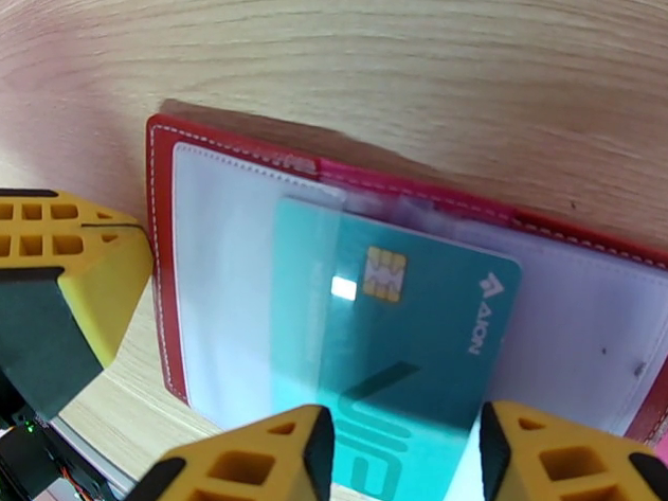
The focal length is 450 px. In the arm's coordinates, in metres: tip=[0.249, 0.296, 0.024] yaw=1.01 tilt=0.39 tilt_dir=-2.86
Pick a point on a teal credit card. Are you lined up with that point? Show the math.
Teal credit card: pixel (391, 315)
Spot straight below the gripper: (417, 406)
Gap right in the image: about -0.006 m
Gap up in the image: about 0.023 m
Image right, in the arm's axes = (cos(yaw), sin(yaw)) = (cos(1.01), sin(1.01)) = (0.532, 0.847)
Image up, in the arm's axes = (-sin(yaw), cos(yaw)) = (-0.847, 0.532)
Move = gap right * image right + gap up * image up = -0.006 * (0.532, 0.847) + 0.023 * (-0.847, 0.532) = (-0.023, 0.007) m
Goal = tip + move = (0.249, 0.296) + (-0.023, 0.007) = (0.226, 0.303) m
Distance to move = sqrt((-0.023)^2 + 0.007^2) = 0.024 m
Lined up (within 0.02 m)? 0.024 >= 0.02, so no
